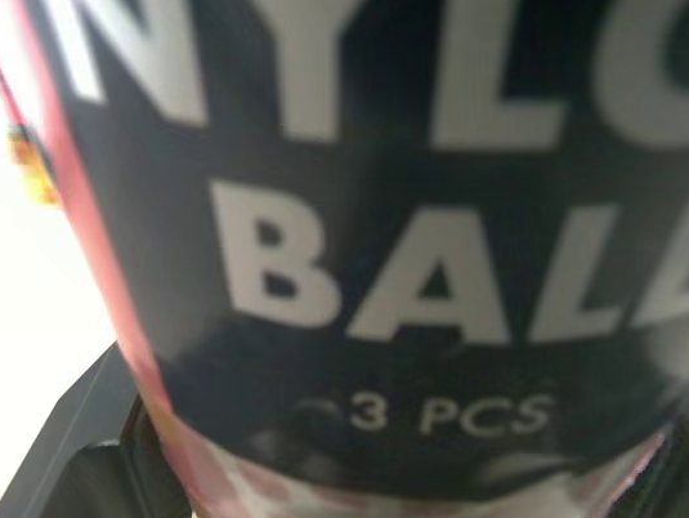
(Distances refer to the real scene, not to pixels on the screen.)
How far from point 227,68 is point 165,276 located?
0.026 m

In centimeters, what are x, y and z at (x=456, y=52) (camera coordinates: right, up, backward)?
(0.9, 1.6, -4.0)

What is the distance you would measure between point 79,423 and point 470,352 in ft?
0.154

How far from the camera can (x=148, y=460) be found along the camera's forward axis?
62 mm

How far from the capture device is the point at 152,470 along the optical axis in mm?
63

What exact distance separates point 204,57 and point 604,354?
53mm

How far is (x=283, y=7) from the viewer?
0.039 meters

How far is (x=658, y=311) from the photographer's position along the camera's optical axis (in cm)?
5.7

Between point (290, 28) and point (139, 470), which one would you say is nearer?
point (290, 28)

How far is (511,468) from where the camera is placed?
2.63 inches

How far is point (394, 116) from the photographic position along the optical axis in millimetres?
43

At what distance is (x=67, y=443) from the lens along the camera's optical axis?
57 millimetres

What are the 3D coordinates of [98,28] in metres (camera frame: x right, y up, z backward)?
(-0.022, 0.020, -0.044)

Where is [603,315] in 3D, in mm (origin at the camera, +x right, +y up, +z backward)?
(28, -6, -55)

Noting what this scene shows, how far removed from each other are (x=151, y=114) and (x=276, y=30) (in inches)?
0.60

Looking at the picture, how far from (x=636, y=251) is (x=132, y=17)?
0.052 meters

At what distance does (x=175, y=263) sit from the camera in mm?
56

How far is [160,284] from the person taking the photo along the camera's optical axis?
5.9 centimetres
